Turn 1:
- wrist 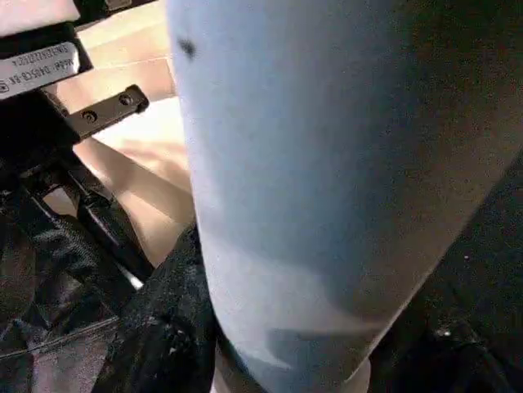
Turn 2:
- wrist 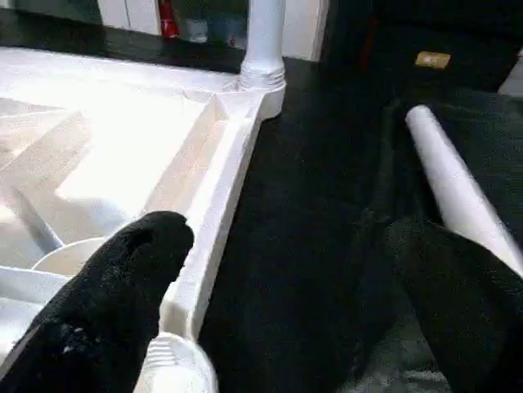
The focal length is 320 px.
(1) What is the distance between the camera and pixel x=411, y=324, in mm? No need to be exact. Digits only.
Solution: 214
